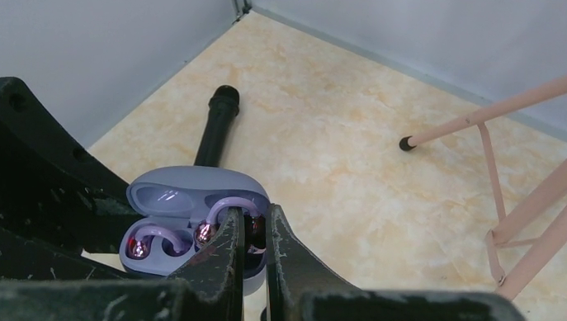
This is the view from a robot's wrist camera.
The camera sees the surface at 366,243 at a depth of 455 mm.
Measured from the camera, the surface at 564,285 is 406 mm away.
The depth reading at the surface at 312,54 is 652 mm.
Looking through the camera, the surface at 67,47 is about 549 mm away.
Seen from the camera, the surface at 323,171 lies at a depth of 518 mm.
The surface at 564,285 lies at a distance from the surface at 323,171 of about 306 mm.
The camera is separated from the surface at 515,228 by 372 mm.
